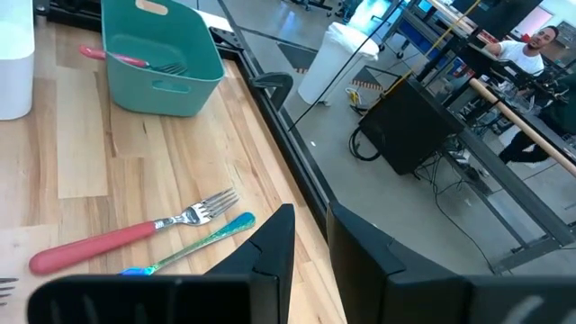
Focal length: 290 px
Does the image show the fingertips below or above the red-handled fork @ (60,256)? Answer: above
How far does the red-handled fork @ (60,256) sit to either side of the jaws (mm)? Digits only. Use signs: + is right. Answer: -200
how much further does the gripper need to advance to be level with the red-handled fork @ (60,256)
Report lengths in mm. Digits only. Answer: 103
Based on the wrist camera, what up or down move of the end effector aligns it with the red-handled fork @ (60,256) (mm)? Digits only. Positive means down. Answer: +103
